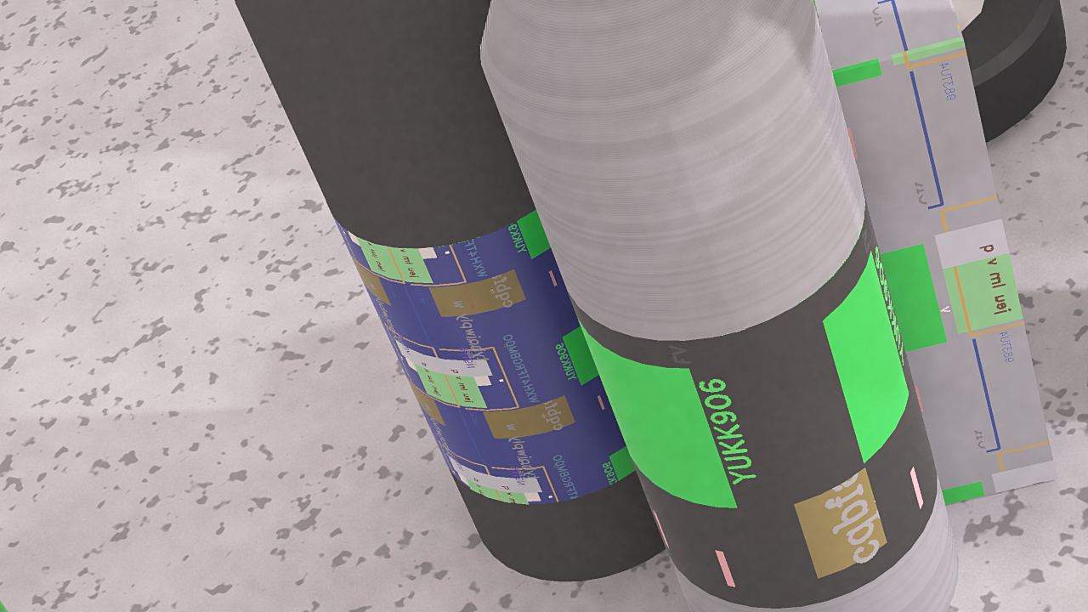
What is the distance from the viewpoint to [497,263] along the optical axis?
71.1 centimetres

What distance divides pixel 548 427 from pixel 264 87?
0.37 meters

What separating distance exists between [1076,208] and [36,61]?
0.52 m

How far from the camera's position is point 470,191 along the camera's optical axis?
2.271ft

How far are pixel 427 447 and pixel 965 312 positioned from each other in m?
0.23

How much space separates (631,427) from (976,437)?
132mm

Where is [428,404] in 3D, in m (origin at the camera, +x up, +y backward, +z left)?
(-0.032, -0.771, 0.037)

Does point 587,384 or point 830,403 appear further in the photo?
point 587,384

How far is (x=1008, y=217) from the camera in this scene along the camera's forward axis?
2.870ft

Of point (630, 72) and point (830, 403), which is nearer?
point (630, 72)

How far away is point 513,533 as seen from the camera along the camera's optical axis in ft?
2.62

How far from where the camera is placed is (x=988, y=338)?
73.5 centimetres

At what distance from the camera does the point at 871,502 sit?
2.298ft

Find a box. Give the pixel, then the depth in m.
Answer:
(940, 238), 0.707 m

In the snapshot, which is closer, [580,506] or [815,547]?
[815,547]

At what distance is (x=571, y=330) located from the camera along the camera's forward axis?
2.413ft

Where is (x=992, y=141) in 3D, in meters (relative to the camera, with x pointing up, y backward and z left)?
(0.062, -0.907, -0.170)

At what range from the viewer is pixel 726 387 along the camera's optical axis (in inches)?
25.86
